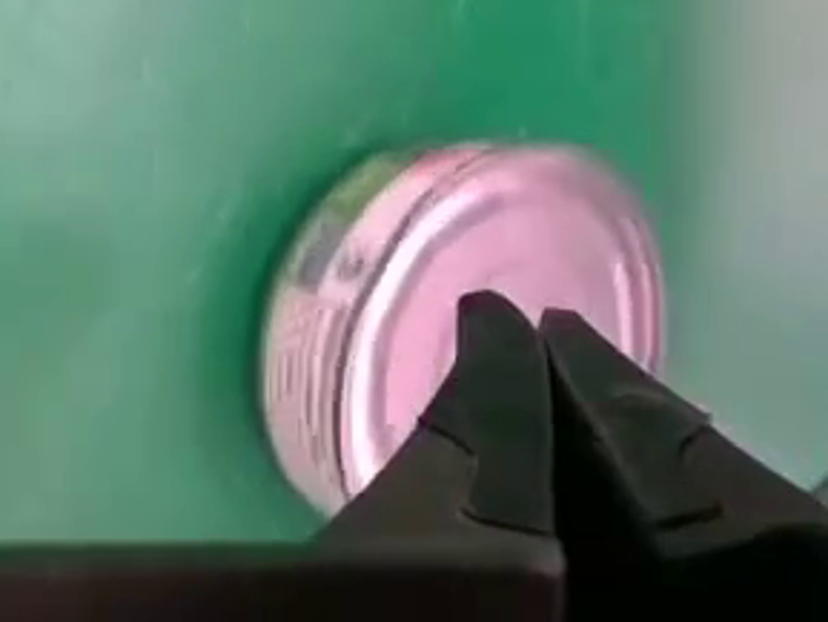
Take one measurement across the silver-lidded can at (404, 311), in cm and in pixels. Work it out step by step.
Physical span: about 7.8 cm
Opposite edges: (266, 371), (639, 210)
Apparent span = sqrt((639 - 266)^2 + (371 - 210)^2) = 406 px
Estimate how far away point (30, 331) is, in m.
0.147
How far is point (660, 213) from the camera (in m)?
0.252
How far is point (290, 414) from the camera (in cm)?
17.0
